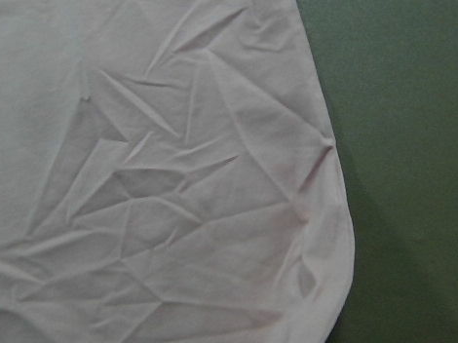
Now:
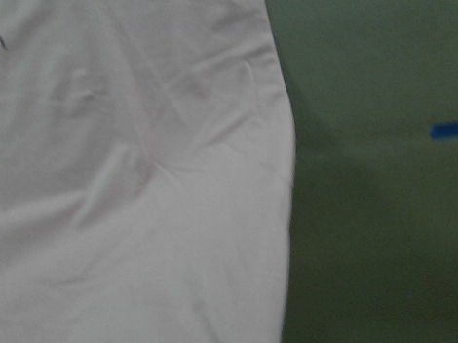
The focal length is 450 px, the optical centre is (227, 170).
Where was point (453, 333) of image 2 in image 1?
out of view
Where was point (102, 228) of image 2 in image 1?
out of view
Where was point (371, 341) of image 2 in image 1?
out of view
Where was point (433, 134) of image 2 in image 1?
out of view
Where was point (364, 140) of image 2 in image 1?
out of view
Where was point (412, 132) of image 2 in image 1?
out of view
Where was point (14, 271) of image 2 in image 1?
out of view
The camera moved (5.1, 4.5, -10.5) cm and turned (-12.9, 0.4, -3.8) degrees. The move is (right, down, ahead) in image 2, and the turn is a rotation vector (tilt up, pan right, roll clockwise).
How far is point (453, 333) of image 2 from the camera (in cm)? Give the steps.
Same point in image 1: out of view, so can't triangulate
Depth by eye ≈ 31.3 cm
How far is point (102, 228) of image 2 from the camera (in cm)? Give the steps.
Same point in image 1: out of view, so can't triangulate
Depth by eye ≈ 31.8 cm
